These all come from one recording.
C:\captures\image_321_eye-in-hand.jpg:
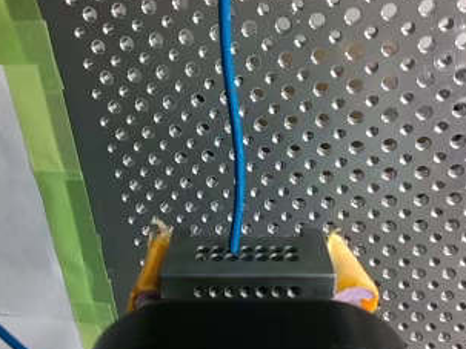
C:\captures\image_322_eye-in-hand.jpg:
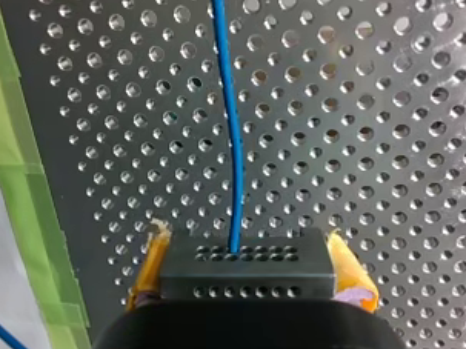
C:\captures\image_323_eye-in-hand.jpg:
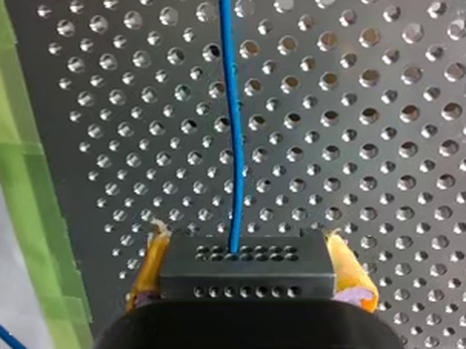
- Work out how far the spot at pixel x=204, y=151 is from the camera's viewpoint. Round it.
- ~28 cm
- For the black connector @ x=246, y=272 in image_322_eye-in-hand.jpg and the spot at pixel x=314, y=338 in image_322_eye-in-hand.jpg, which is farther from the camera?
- the black connector @ x=246, y=272 in image_322_eye-in-hand.jpg
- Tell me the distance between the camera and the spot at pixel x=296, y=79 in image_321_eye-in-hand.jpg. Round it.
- ~29 cm
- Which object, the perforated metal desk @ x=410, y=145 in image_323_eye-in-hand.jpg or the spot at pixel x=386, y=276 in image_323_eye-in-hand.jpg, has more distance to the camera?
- the spot at pixel x=386, y=276 in image_323_eye-in-hand.jpg
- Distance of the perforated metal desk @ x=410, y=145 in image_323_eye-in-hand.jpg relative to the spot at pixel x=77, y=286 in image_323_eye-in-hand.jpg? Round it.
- ~26 cm
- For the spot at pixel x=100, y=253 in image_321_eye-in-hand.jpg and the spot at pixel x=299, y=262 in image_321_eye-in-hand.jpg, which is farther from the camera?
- the spot at pixel x=100, y=253 in image_321_eye-in-hand.jpg
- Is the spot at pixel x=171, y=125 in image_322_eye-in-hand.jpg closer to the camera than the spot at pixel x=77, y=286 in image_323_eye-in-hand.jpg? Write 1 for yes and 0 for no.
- 1
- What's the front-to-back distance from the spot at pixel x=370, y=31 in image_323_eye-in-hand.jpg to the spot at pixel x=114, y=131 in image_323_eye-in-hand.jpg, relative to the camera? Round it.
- ~5 cm
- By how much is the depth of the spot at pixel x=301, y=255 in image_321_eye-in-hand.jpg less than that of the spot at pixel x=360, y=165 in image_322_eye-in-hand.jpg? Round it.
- 18 cm
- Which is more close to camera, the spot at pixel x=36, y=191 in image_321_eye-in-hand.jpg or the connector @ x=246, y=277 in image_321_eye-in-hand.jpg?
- the connector @ x=246, y=277 in image_321_eye-in-hand.jpg
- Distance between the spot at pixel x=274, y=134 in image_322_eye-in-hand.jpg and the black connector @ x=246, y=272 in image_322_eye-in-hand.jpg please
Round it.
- ~19 cm
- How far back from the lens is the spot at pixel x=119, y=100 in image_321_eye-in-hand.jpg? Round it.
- ~32 cm
